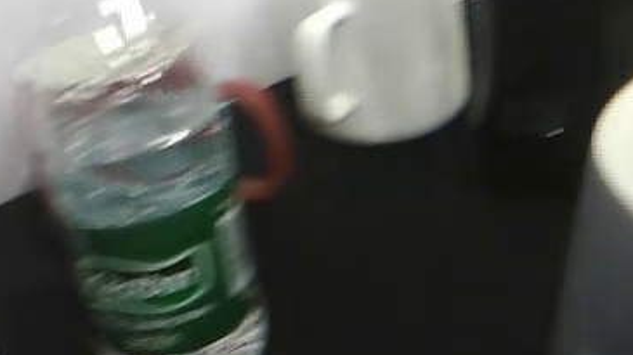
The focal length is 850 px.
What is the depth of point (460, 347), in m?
0.299
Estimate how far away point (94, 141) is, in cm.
24.9
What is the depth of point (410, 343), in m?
0.304
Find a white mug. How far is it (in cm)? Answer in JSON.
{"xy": [380, 49], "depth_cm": 42.7}
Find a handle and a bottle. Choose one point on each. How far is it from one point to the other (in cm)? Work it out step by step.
Handle: pixel (330, 106), depth ~ 42.7 cm
Bottle: pixel (134, 135), depth ~ 24.9 cm
Gap across the image ~ 7.3 cm
Depth gap = 42.7 - 24.9 = 17.8 cm
Distance = sqrt(gap across the image**2 + depth gap**2) = sqrt(7.3**2 + 17.8**2) = 19.2 cm
